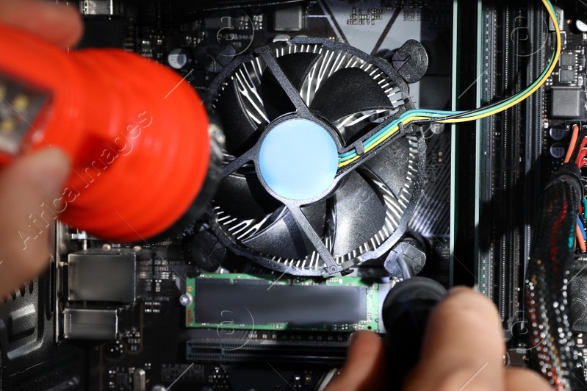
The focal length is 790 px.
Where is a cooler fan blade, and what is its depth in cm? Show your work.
Pixel: (356, 212)
Endpoints: (350, 251), (360, 169)
Span in pixels = √((360 − 350)² + (251 − 169)²) = 83 px
Physical span ≈ 3.3 cm
Distance from the camera = focal length × physical span ÷ span in pixels = 790 × 3.3 ÷ 83 = 31.4 cm
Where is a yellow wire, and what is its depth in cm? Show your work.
Pixel: (479, 112)
Endpoints: (340, 165), (563, 45)
Span in pixels = √((563 − 340)² + (165 − 45)²) = 253 px
Physical span ≈ 9.4 cm
Distance from the camera = focal length × physical span ÷ span in pixels = 790 × 9.4 ÷ 253 = 29.4 cm
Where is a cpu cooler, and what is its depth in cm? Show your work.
Pixel: (303, 155)
Endpoints: (301, 37), (322, 273)
Span in pixels = √((322 − 301)² + (273 − 37)²) = 237 px
Physical span ≈ 9.1 cm
Distance from the camera = focal length × physical span ÷ span in pixels = 790 × 9.1 ÷ 237 = 30.3 cm
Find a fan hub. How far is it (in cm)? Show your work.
Pixel: (297, 159)
Endpoints: (281, 122), (315, 198)
Span in pixels = √((315 − 281)² + (198 − 122)²) = 83 px
Physical span ≈ 3.1 cm
Distance from the camera = focal length × physical span ÷ span in pixels = 790 × 3.1 ÷ 83 = 29.5 cm
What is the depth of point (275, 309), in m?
0.316
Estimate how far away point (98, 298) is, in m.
0.319
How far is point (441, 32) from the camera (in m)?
0.318
